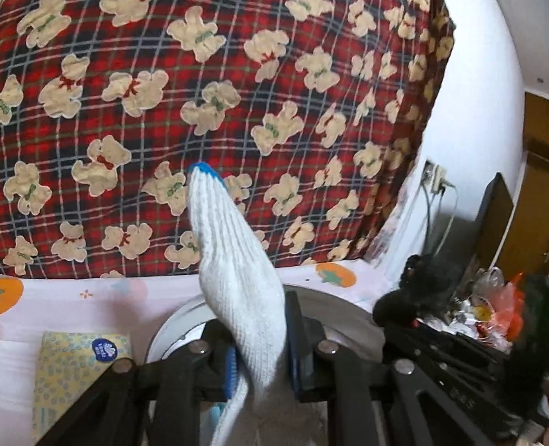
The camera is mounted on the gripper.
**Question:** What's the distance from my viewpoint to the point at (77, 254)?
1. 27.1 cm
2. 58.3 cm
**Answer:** 1

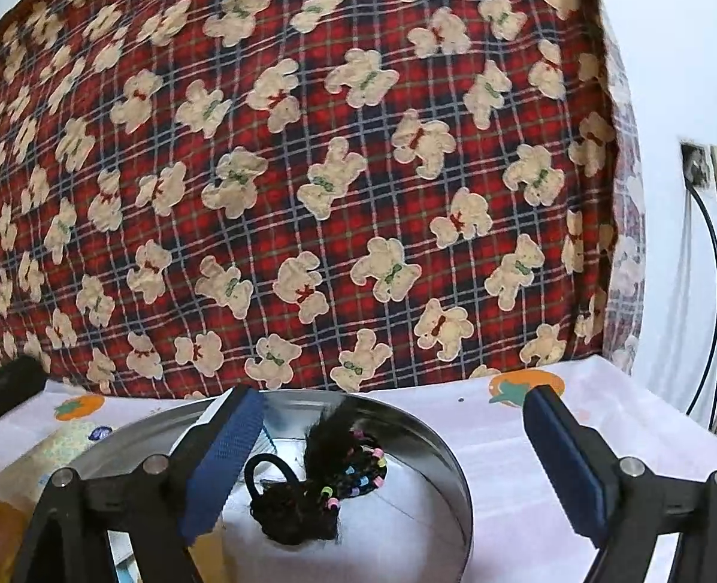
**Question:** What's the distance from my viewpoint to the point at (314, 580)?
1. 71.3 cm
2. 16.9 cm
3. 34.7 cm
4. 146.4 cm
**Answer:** 2

